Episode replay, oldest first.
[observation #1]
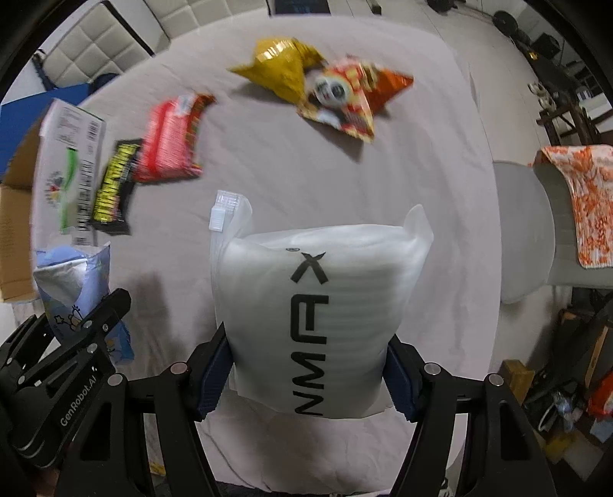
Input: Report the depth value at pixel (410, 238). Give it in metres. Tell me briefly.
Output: 0.090 metres or so.
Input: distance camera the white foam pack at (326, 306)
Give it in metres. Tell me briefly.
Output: 0.082 metres from the camera.
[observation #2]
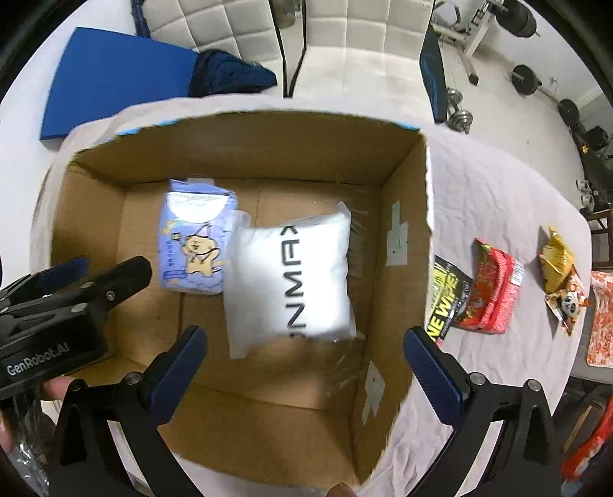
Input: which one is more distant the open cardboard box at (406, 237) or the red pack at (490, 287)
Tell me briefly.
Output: The red pack, I'd say.
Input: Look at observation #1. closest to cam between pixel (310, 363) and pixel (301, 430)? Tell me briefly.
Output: That's pixel (310, 363).
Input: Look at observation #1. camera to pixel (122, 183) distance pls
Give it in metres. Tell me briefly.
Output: That's 0.198 metres.
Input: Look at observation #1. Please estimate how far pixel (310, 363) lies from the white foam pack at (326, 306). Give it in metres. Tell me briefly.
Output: I get 0.028 metres.
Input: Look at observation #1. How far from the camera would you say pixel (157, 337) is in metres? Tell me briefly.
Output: 0.219 metres from the camera.
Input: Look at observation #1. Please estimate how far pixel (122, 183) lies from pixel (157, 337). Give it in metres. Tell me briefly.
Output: I get 0.179 metres.
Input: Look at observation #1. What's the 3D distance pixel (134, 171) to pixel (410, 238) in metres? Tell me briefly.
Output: The distance is about 0.268 metres.
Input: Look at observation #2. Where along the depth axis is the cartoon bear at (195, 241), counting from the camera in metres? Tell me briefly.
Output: It's roughly 0.192 metres from the lens.
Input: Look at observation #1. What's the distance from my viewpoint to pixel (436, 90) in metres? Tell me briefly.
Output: Somewhere near 0.179 metres.
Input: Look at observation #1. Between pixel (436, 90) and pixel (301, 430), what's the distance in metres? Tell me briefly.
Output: approx 0.412 metres
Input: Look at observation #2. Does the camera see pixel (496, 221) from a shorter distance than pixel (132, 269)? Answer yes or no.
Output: No
